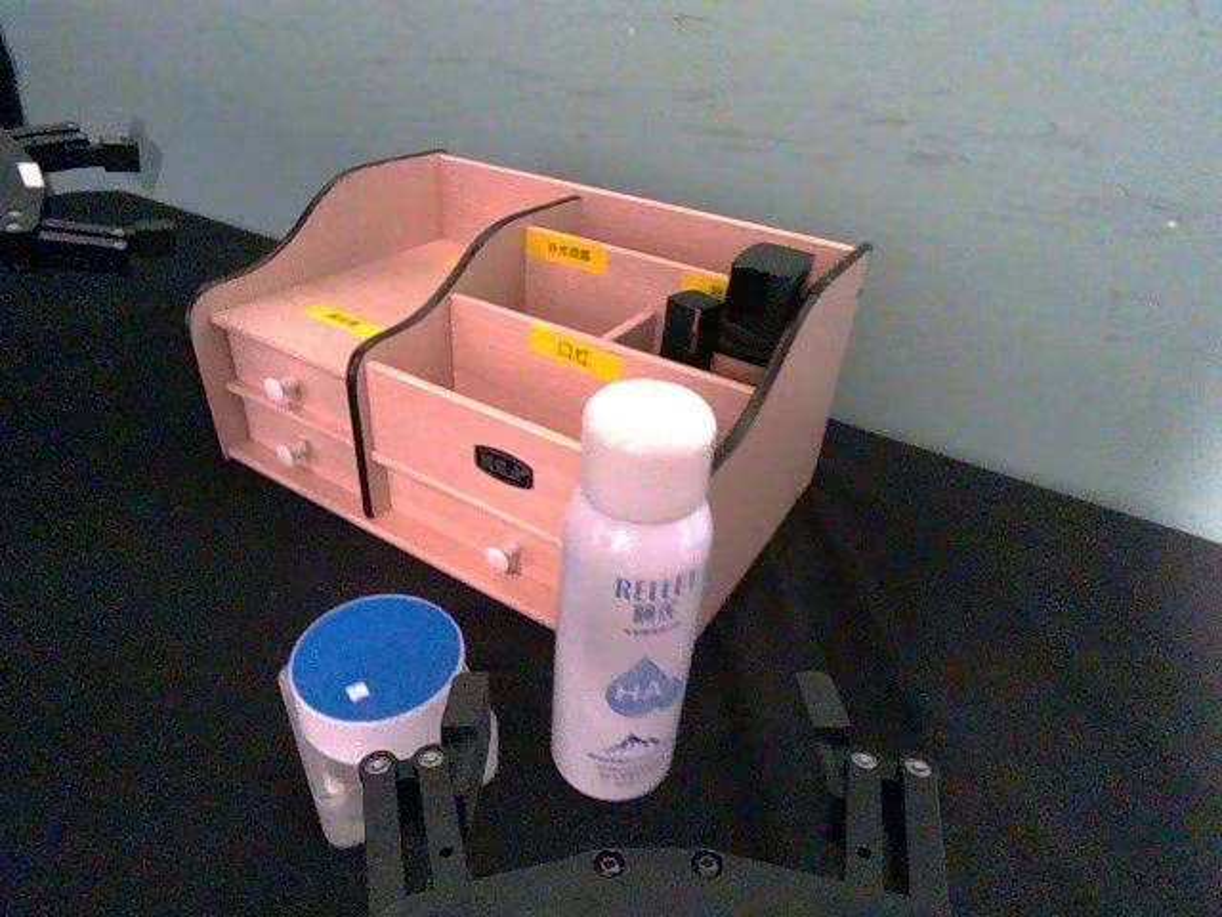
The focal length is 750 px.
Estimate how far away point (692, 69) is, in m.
0.459
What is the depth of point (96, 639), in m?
0.306
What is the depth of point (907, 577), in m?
0.369
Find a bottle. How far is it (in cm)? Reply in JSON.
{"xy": [638, 524], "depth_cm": 19.8}
